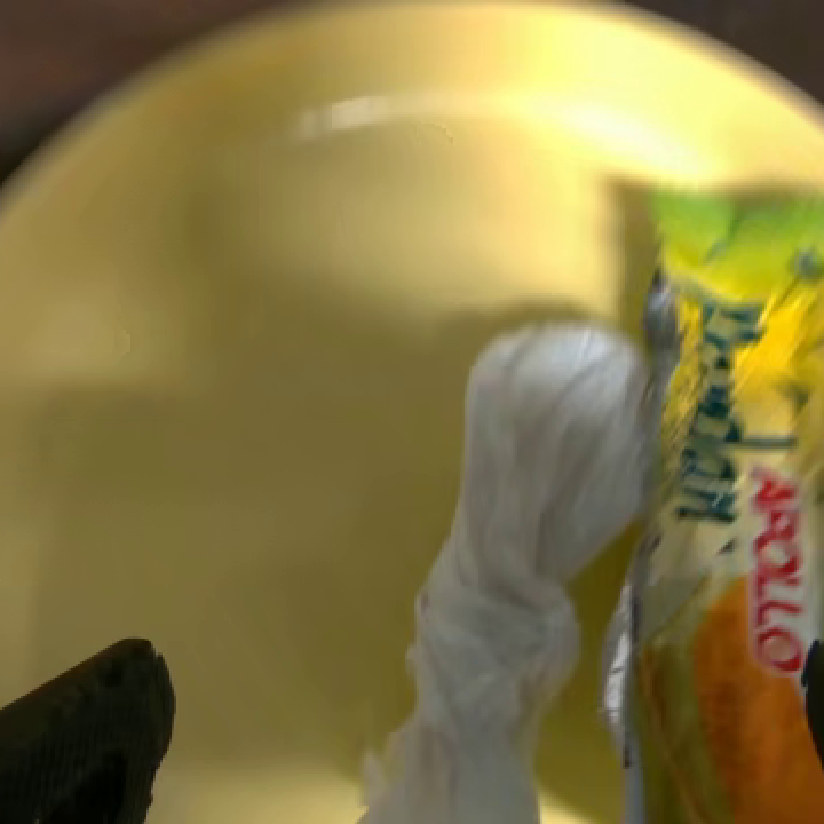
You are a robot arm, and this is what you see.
[request] In order to align with the plate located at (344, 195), should the arm translate left or right?
Options: right | left
[reply] left
[request] How much further along its pointing direction must the tool tip go to reach the level of the plate?
Options: 41mm | 74mm
[reply] 74mm
